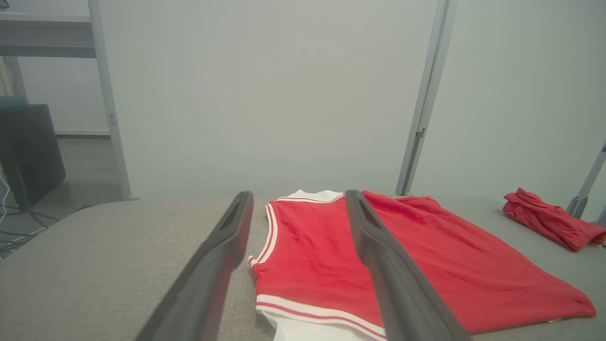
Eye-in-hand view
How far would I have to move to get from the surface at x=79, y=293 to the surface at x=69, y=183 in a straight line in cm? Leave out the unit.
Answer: 169.6
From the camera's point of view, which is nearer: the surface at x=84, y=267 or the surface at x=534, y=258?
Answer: surface at x=84, y=267
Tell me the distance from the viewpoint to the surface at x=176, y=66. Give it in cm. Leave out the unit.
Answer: 65.0
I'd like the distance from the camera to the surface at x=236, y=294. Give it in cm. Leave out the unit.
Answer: 26.7
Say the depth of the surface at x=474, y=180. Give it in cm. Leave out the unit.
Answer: 96.9
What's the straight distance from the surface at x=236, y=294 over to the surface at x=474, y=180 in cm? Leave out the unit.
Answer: 107.5
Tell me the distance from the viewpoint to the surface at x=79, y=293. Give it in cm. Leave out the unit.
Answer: 25.4
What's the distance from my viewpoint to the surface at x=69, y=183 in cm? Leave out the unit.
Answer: 142.4
